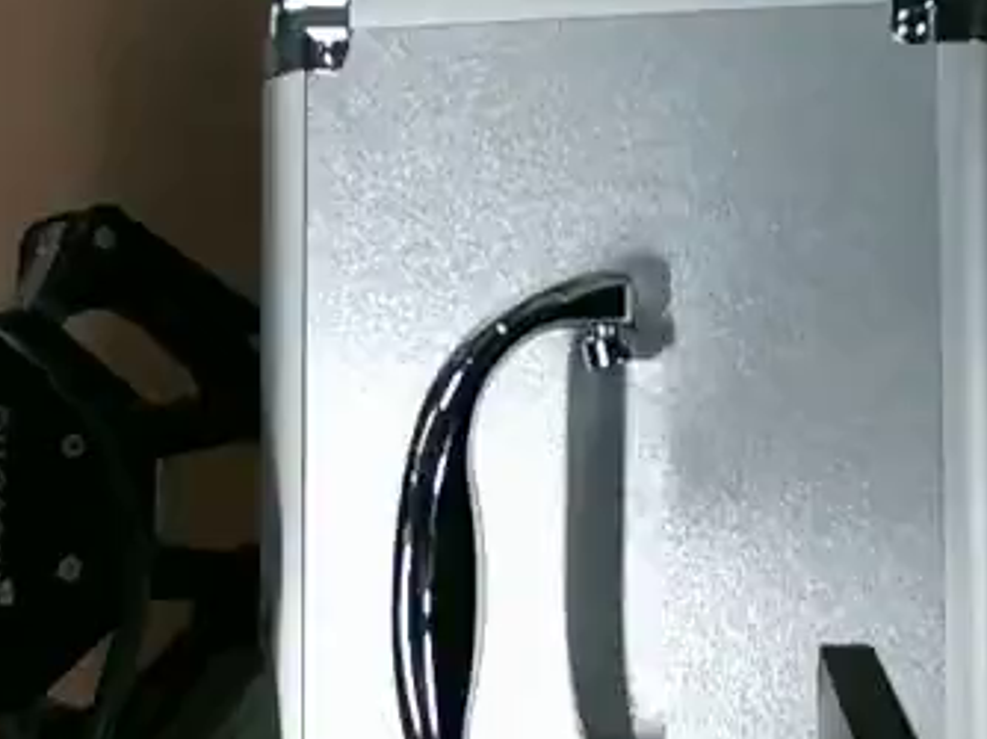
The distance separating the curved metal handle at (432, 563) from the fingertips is 7.4 cm.
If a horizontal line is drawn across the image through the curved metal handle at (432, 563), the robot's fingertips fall below it.
